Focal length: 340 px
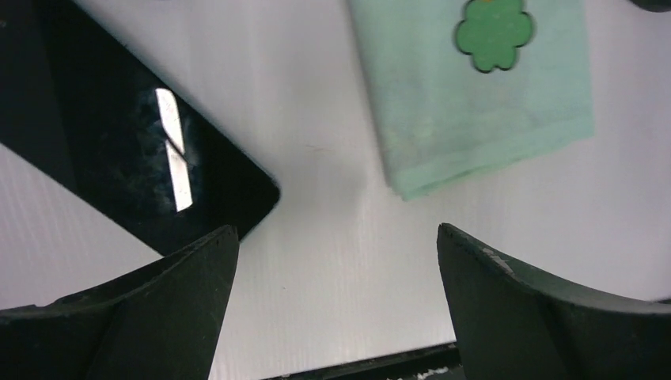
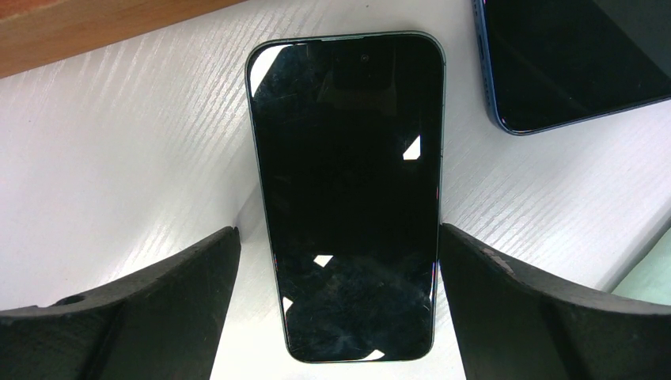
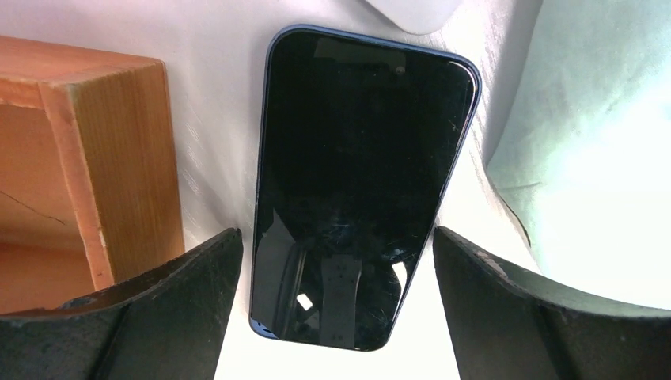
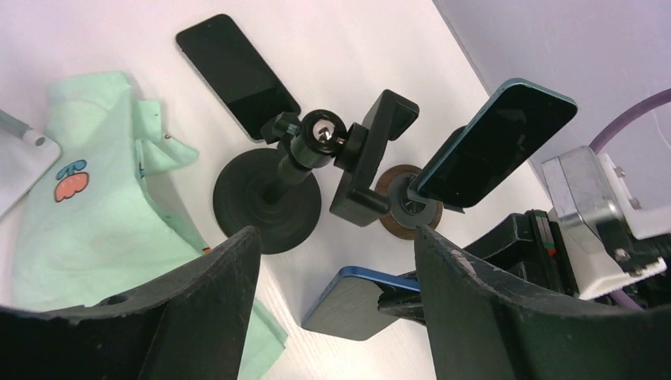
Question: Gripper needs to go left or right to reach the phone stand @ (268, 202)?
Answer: left

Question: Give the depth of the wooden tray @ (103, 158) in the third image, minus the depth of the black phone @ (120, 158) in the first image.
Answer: -73 millimetres

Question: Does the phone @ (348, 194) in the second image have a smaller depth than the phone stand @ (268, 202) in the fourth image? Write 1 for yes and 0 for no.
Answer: 1

